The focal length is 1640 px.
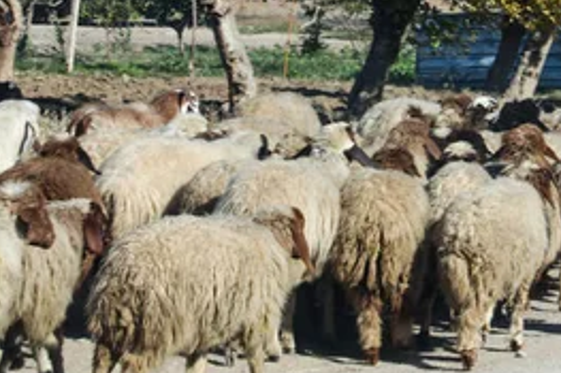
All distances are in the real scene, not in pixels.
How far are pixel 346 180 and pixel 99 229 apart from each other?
1.79 m

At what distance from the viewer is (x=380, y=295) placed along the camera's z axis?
9.04 meters

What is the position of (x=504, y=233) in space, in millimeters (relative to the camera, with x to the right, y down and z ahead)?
(1198, 252, 8742)

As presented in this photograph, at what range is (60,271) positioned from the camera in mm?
8079

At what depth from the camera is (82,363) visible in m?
9.21

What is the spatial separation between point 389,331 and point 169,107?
12.7 ft

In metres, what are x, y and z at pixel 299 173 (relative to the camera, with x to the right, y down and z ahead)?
(0.11, -0.07, 9.18)

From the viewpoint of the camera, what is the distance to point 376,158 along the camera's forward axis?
1049cm

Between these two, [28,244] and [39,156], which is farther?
[39,156]

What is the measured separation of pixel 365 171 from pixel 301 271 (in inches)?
41.5

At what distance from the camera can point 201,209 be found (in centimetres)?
960

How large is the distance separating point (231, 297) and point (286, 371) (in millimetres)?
1400

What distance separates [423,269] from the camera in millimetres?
9098

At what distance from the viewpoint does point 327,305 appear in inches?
377

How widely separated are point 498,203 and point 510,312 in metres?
0.82

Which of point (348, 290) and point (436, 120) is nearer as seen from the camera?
point (348, 290)

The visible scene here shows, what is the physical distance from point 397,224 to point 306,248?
858 mm

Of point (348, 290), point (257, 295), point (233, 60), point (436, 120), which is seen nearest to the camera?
point (257, 295)

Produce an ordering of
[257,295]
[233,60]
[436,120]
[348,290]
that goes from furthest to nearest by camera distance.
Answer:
[233,60] → [436,120] → [348,290] → [257,295]

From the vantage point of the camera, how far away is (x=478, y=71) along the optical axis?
28471 mm

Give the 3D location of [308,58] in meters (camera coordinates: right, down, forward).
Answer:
(0.50, -2.32, 29.76)

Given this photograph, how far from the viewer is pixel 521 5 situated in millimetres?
16328
